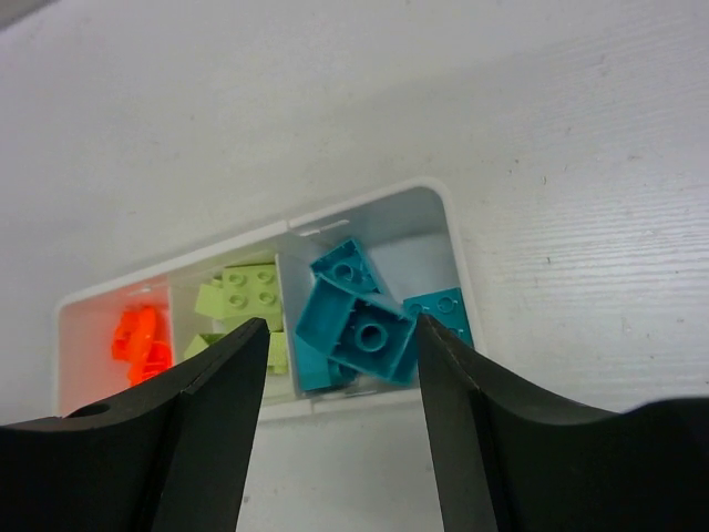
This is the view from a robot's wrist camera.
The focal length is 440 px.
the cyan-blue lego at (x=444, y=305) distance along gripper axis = 50 mm
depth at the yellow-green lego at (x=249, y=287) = 251 mm
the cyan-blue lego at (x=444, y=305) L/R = right
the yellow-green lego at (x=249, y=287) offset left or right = 56 mm to the left
